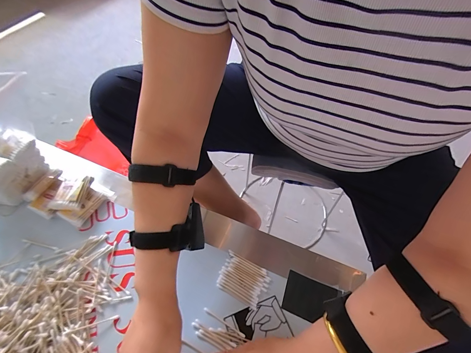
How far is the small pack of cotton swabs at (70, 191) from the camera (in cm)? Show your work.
Edges: (47, 207), (93, 178)
Actual size ≈ 10.4 cm
Apparent size = √((93 - 47)² + (207 - 178)²) = 54 px
Focal length ≈ 250 px
Depth = focal length · actual size / apparent size = 250 · 10.4 / 54 = 48.1 cm
